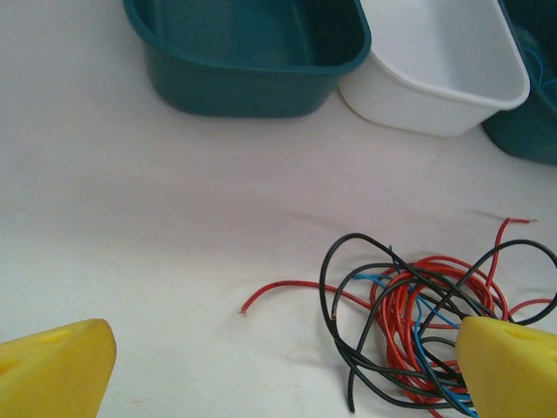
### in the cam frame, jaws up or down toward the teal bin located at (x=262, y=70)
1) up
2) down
1

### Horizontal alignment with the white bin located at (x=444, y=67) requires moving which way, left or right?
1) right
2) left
1

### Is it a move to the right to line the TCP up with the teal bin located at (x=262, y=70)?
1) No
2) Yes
1

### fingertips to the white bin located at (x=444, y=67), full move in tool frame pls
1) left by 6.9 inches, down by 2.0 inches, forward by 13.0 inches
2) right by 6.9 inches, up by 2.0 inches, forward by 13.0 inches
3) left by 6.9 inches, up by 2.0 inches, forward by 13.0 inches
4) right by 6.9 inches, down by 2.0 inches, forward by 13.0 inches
2

